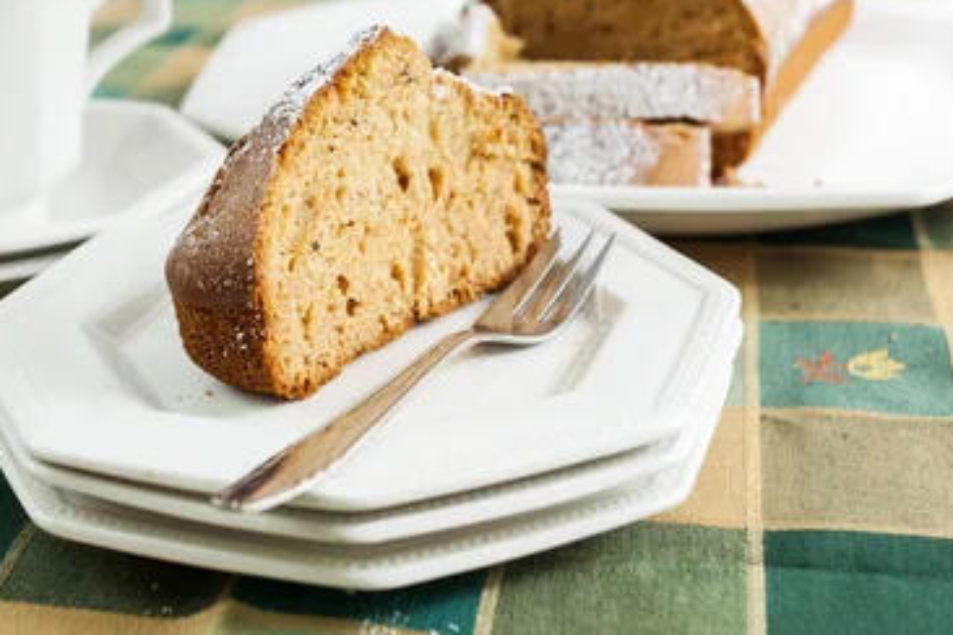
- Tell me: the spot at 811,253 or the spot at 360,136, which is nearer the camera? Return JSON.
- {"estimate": "spot at 360,136"}
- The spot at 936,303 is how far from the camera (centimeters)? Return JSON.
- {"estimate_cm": 66.4}
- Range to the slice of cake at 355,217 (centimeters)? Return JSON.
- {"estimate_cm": 60.1}
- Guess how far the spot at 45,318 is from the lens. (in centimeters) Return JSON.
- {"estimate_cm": 60.4}
